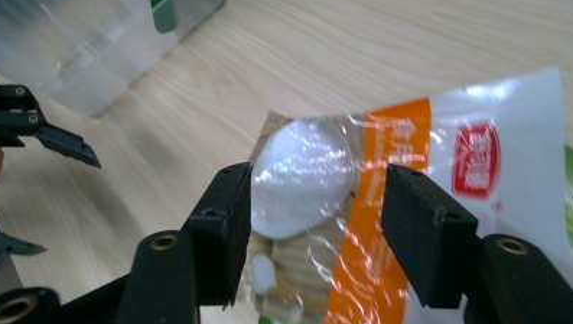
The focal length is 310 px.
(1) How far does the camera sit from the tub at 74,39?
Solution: approximately 0.39 meters
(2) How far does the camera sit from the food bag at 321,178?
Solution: approximately 0.20 meters
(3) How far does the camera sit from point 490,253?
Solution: approximately 0.06 meters
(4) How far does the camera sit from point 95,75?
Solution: approximately 0.31 meters
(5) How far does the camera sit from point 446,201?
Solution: approximately 0.07 meters
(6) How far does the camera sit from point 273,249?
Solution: approximately 0.19 meters
